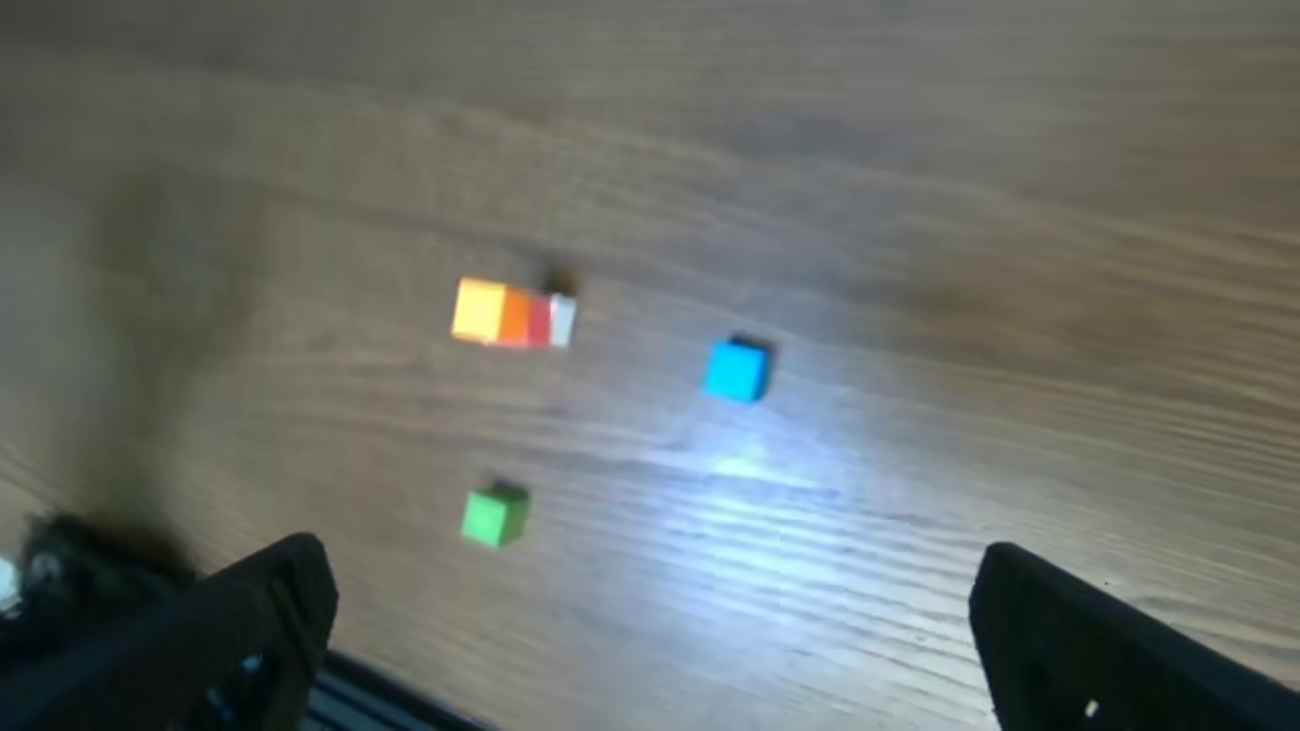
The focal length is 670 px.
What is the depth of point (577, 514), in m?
0.388
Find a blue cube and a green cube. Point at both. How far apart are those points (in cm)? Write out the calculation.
Blue cube: at (736, 370), depth ≈ 33.2 cm
Green cube: at (494, 514), depth ≈ 38.0 cm
Gap across the image ≈ 15.5 cm
Depth gap = 38.0 − 33.2 = 4.8 cm
Distance = √(gap across the image² + depth gap²) = √(15.5² + 4.8²) = 16.2 cm
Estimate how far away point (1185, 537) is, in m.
0.293
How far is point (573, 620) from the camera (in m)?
0.387
